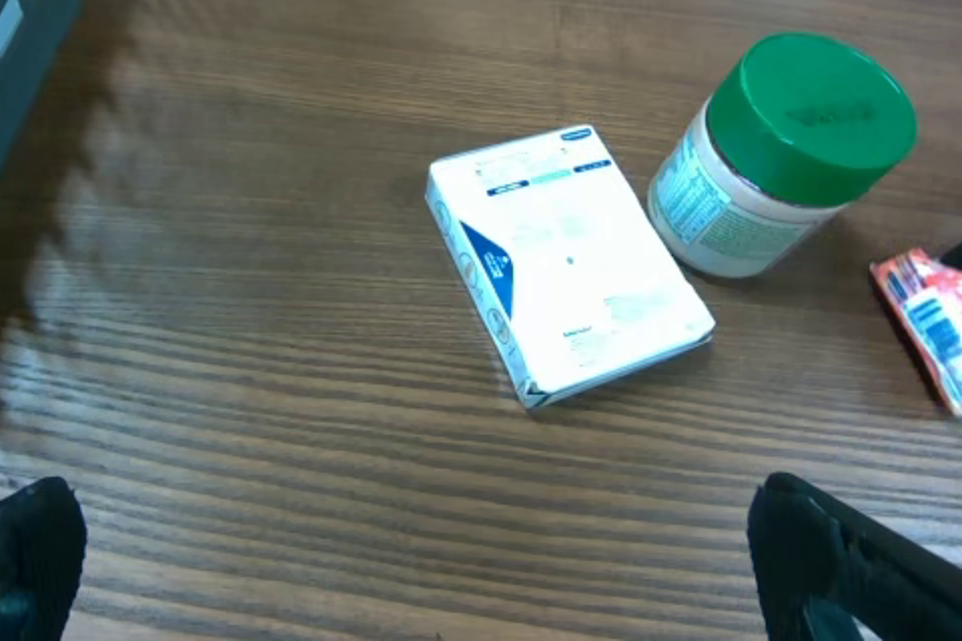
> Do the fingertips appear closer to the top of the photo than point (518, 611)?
Yes
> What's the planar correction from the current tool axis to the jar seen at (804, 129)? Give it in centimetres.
Right 13.5cm and up 2.1cm
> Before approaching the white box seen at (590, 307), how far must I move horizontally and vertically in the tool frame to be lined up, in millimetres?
Right 66mm and down 48mm
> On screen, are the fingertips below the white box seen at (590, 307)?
Yes
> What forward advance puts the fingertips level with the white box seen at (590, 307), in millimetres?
152mm
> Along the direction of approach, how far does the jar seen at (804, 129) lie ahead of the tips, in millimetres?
156mm
